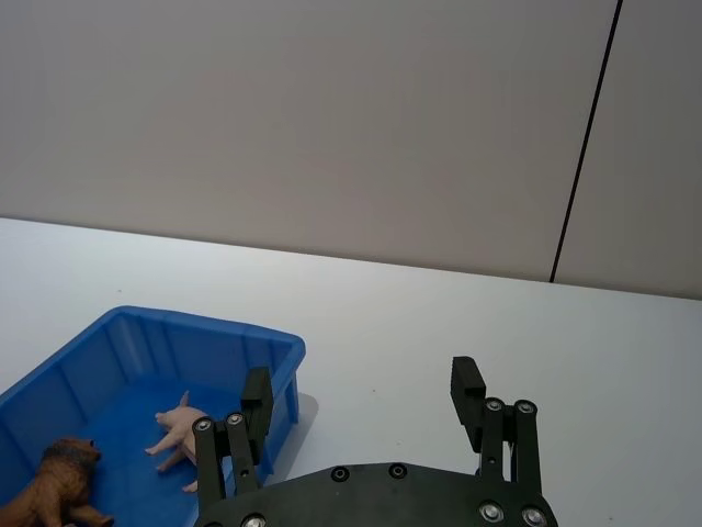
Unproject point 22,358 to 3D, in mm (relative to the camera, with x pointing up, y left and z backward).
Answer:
(-94, 326, -426)

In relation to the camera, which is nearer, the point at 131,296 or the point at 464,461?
the point at 464,461

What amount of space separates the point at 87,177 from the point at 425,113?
0.495 m

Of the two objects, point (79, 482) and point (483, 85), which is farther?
point (483, 85)

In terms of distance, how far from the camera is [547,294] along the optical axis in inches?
19.41

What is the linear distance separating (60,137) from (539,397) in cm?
68.3

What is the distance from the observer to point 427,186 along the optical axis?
0.507m

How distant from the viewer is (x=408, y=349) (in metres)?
0.423

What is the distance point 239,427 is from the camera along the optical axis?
5.77 inches

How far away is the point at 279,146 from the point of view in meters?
0.530

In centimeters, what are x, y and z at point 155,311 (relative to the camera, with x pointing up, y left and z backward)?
(-4.0, 16.4, -36.3)

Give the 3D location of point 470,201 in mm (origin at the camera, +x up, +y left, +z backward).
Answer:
(73, -141, -503)

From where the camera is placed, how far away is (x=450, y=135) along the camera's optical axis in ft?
1.549

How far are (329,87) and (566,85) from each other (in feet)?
0.798

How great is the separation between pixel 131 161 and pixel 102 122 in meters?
0.060

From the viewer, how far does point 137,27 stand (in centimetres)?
50.1

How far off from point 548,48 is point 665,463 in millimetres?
367

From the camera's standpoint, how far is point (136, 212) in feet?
2.097

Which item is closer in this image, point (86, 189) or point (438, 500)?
point (438, 500)

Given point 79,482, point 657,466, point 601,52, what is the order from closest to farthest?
point 79,482 < point 657,466 < point 601,52

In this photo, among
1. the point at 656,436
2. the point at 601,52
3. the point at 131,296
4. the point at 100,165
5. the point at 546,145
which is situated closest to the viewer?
the point at 656,436

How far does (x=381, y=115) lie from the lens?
48.1 cm

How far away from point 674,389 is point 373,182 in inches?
14.19
